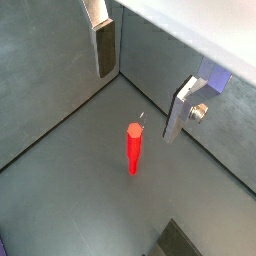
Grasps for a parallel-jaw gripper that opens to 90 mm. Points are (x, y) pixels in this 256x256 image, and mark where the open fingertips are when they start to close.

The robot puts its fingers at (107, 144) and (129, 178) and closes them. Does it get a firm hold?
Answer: No

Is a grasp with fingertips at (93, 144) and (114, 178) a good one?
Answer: No

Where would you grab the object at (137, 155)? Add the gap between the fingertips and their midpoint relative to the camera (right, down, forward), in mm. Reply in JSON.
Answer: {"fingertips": [[120, 144], [147, 147]], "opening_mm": 43, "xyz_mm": [15, 20, 255]}

